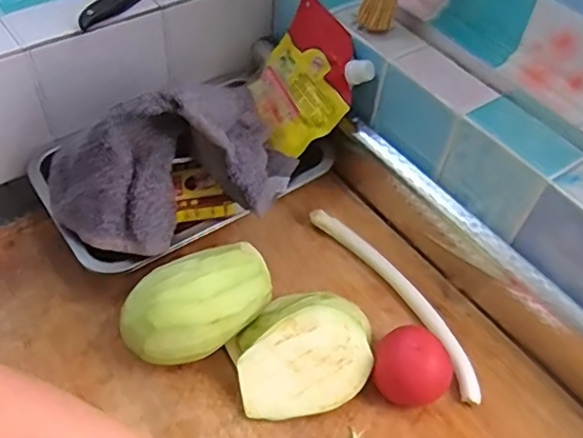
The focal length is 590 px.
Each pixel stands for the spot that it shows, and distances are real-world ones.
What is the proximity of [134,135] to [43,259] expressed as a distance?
17.5 centimetres

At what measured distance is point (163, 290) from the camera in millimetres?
489

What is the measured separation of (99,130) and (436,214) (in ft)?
1.088

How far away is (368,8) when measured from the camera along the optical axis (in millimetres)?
600

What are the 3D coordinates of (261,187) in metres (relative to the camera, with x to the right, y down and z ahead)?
(-0.028, -0.029, 0.550)

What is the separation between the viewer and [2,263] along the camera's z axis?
60.0 cm

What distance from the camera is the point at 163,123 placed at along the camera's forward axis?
1.747ft

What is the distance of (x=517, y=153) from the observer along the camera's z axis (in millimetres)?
524

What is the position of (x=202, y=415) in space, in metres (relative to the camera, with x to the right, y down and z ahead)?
(-0.078, 0.171, 0.515)

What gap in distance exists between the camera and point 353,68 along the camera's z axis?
60.7cm

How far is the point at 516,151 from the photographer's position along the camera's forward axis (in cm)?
52.5

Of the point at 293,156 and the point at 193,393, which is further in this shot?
the point at 293,156

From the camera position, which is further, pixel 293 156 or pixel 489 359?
pixel 293 156

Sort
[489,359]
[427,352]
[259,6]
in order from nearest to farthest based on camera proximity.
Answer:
[427,352] → [489,359] → [259,6]

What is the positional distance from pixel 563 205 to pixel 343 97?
0.242 m

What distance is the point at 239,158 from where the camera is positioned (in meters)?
0.532

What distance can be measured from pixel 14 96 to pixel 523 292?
0.526 meters

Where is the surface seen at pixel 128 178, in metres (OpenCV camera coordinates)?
(-0.147, -0.037, 0.535)

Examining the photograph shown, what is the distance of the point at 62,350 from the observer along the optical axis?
544 mm

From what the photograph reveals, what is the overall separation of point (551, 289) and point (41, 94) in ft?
1.738

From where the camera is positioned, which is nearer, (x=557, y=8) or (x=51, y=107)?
(x=557, y=8)

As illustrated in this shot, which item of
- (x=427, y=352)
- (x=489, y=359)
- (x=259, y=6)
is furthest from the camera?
(x=259, y=6)

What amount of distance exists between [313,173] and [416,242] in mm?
136
